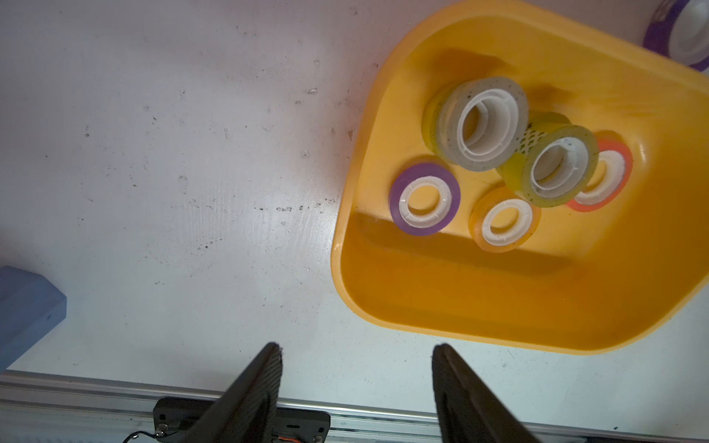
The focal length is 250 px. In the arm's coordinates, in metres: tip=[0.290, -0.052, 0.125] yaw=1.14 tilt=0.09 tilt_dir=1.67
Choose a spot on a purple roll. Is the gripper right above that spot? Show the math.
Purple roll: at (424, 174)
Going straight down, the gripper lands at: (347, 273)
Gap right in the image ≈ 0.059 m
Gap up in the image ≈ 0.039 m
Image right, in the arm's axes = (cos(yaw), sin(yaw)) = (cos(1.14), sin(1.14)) = (0.418, 0.909)
Image up, in the arm's axes = (-sin(yaw), cos(yaw)) = (-0.909, 0.418)
Move = gap right × image right + gap up × image up = 0.059 × (0.418, 0.909) + 0.039 × (-0.909, 0.418) = (-0.011, 0.070) m
New position = tip + move = (0.290, -0.052) + (-0.011, 0.070) = (0.279, 0.018) m
Length of the move = √((-0.011)² + 0.070²) = 0.071 m
Lined up (within 0.02 m)? 0.071 ≥ 0.02, so no
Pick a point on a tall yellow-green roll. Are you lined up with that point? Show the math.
Tall yellow-green roll: at (547, 171)
Going straight down, the gripper lands at: (347, 273)
Gap right in the image ≈ 0.135 m
Gap up in the image ≈ 0.043 m
Image right, in the arm's axes = (cos(yaw), sin(yaw)) = (cos(1.14), sin(1.14)) = (0.418, 0.909)
Image up, in the arm's axes = (-sin(yaw), cos(yaw)) = (-0.909, 0.418)
Move = gap right × image right + gap up × image up = 0.135 × (0.418, 0.909) + 0.043 × (-0.909, 0.418) = (0.017, 0.141) m
New position = tip + move = (0.290, -0.052) + (0.017, 0.141) = (0.307, 0.089) m
Length of the move = √(0.017² + 0.141²) = 0.142 m
Lined up (within 0.02 m)? 0.142 ≥ 0.02, so no
